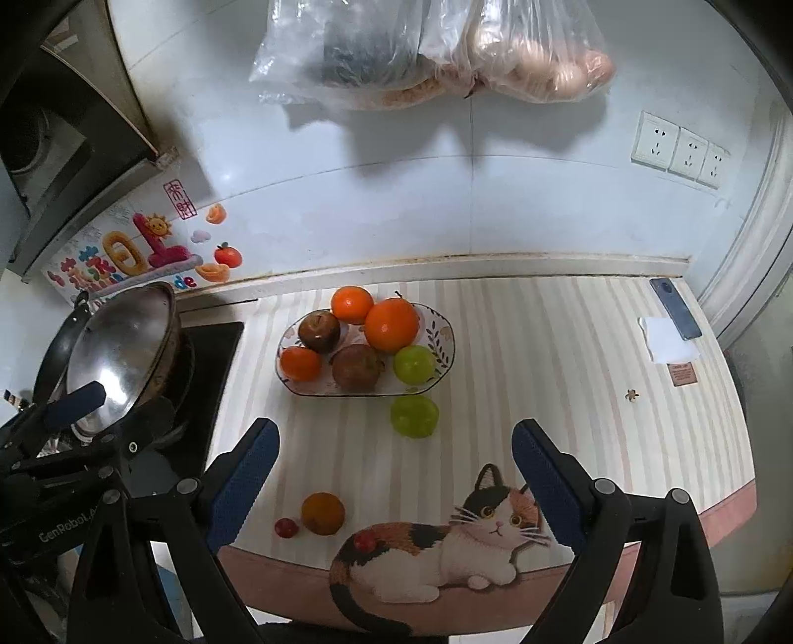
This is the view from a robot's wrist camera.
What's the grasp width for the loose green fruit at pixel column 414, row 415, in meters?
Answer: 0.062 meters
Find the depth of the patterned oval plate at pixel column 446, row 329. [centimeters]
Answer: 45.9 centimeters
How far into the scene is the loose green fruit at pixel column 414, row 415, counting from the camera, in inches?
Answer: 14.5 inches
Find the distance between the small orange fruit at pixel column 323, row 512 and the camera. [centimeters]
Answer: 30.7 centimeters
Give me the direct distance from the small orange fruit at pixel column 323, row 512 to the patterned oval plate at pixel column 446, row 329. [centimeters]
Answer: 30.9 centimeters
